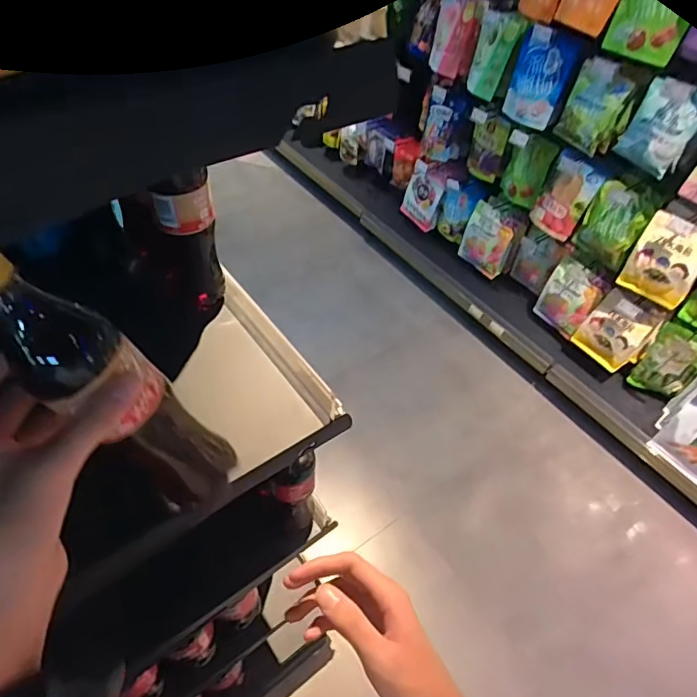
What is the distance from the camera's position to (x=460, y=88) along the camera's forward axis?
1912 mm

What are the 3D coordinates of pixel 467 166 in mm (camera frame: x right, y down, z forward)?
(488, -748, 2084)

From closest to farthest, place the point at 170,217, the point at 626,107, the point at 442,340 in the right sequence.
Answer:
the point at 170,217
the point at 626,107
the point at 442,340

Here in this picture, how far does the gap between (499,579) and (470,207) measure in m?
1.45

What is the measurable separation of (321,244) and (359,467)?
1.10m

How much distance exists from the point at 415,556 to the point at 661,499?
2.933 feet

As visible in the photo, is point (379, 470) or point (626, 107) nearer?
point (626, 107)

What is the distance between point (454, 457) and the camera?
1807 millimetres

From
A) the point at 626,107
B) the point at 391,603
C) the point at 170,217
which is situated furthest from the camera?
the point at 626,107

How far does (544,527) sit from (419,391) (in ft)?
2.12

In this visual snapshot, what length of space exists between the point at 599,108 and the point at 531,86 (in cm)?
24.0

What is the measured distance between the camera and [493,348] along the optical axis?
215.5 cm

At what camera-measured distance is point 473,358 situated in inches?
82.44

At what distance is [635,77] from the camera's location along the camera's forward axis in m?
1.45

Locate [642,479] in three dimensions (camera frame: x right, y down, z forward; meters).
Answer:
(1.058, 0.469, 1.819)

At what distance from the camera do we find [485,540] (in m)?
1.77

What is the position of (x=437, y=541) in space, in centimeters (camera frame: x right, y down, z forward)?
(31.6, 68.5, 179.6)

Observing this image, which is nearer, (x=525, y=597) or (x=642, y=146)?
(x=642, y=146)

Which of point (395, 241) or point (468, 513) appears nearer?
point (468, 513)

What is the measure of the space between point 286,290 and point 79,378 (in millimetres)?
1789

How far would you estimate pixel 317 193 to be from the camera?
9.125 feet

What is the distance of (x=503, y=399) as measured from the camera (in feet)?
6.59

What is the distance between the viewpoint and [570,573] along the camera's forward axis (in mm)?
1718
